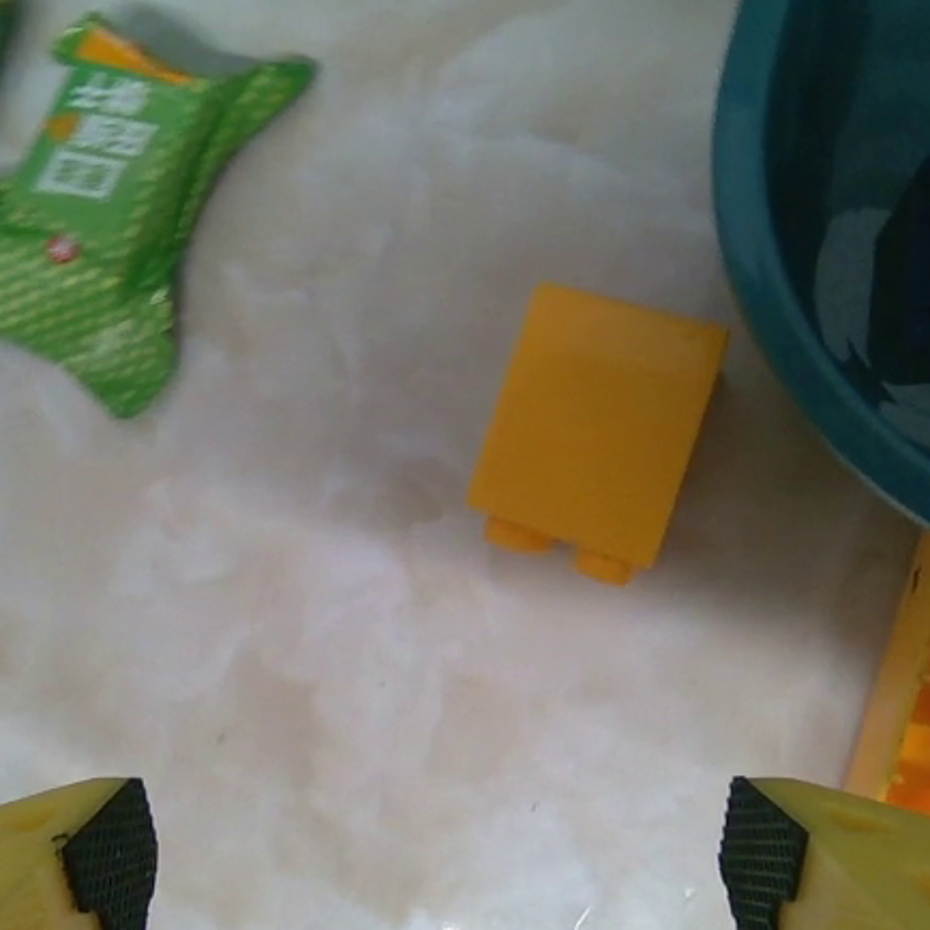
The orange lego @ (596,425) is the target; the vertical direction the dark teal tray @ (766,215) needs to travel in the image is down.
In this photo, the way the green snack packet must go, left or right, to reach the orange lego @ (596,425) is right.
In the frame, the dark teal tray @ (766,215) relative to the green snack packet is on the right.
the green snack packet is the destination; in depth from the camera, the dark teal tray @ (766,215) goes farther
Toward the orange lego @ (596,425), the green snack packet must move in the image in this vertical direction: down.
